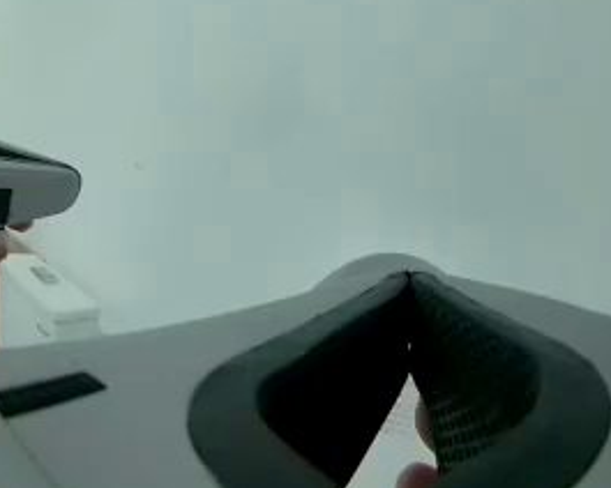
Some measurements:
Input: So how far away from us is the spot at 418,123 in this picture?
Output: It's about 57.4 centimeters away.
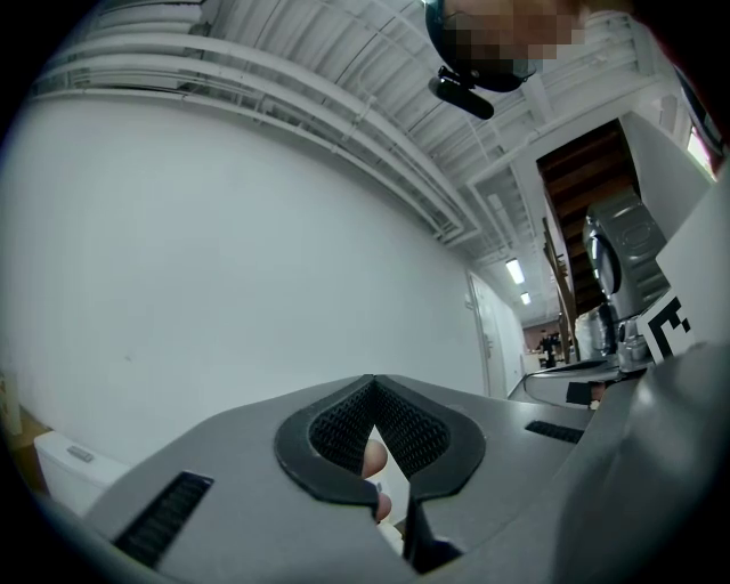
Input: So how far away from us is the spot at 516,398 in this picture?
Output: It's about 231.3 centimeters away.
